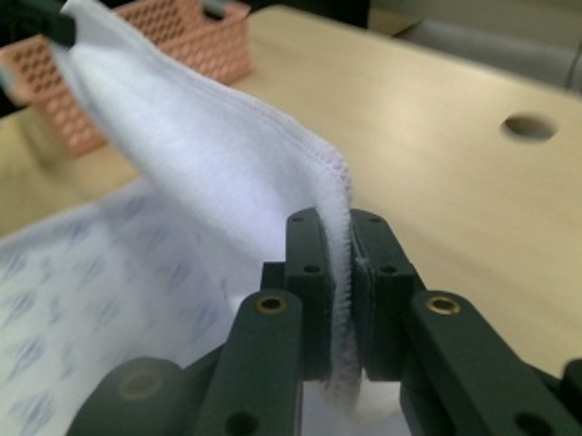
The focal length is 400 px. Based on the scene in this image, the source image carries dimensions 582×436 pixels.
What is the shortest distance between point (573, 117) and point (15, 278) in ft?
1.822

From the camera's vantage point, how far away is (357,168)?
0.394m

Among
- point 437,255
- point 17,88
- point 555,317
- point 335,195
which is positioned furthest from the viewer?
point 17,88

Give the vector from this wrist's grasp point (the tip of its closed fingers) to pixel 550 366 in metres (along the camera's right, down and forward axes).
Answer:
(0.150, 0.085, 0.128)

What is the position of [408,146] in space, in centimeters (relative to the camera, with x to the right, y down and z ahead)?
(12.2, -7.5, 40.7)

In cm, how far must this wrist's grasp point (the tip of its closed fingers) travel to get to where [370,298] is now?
3.7

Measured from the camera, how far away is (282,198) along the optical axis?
0.126 meters

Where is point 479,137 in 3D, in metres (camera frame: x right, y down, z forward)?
(0.194, -0.083, 0.402)

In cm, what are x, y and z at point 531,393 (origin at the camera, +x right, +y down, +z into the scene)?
(3.0, 2.2, 4.9)

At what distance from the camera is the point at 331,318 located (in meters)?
0.082

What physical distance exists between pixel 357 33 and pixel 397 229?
0.416m

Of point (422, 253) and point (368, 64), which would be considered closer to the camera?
point (422, 253)

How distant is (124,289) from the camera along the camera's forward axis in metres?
0.316

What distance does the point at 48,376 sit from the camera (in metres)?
0.262

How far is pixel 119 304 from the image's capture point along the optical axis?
0.306 meters

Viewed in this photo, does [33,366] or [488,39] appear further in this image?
[488,39]

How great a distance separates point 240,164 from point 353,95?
37.7 cm

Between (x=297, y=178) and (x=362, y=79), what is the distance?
1.463 ft

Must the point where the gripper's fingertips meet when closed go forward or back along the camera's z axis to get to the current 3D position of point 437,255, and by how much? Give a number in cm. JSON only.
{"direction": "forward", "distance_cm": 19.6}

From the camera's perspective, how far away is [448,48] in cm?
177.8

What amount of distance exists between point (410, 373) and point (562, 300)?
0.256 meters

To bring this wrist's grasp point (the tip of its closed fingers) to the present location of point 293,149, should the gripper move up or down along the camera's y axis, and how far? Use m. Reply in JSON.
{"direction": "up", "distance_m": 0.027}

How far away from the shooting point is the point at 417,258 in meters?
0.309

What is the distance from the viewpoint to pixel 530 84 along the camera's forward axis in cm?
45.6

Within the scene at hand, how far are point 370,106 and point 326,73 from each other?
108mm

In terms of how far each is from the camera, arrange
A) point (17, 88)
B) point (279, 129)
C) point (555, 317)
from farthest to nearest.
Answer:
point (17, 88) → point (555, 317) → point (279, 129)

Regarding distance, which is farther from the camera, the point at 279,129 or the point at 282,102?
the point at 282,102
